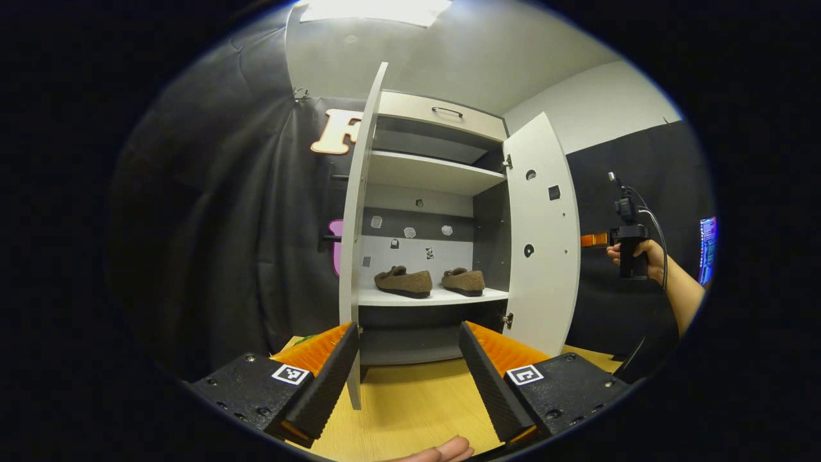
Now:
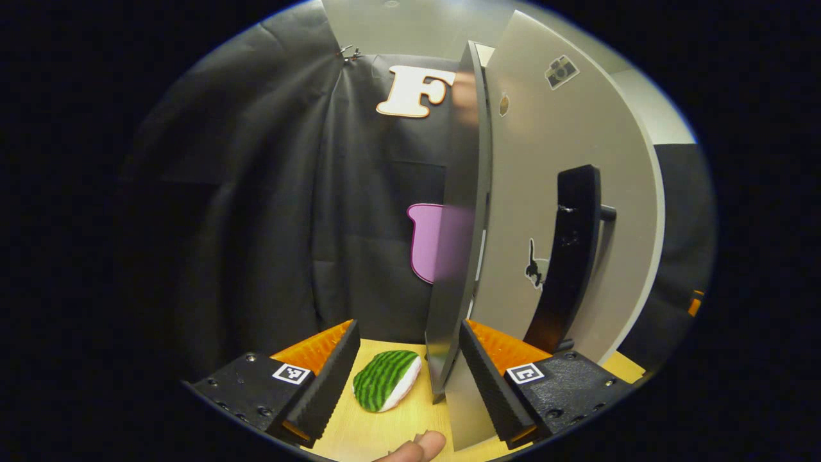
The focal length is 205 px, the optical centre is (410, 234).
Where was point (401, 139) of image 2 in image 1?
[326, 172]
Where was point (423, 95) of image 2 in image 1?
[346, 135]
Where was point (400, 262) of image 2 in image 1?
[324, 267]
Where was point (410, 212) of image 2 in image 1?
[331, 226]
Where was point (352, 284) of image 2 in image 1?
[288, 286]
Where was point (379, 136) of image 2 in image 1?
[311, 170]
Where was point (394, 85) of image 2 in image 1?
[326, 127]
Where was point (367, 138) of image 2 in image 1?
[303, 171]
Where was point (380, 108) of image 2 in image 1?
[313, 146]
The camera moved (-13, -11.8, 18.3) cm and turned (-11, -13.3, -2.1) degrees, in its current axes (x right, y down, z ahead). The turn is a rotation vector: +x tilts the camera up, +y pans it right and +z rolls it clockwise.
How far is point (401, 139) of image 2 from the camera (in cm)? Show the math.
Same point in image 1: (326, 172)
Lens distortion: too large to triangulate
Depth by eye ≈ 58.9 cm
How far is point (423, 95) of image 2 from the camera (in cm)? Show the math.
Same point in image 1: (346, 135)
Lens distortion: too large to triangulate
Depth by eye ≈ 55.5 cm
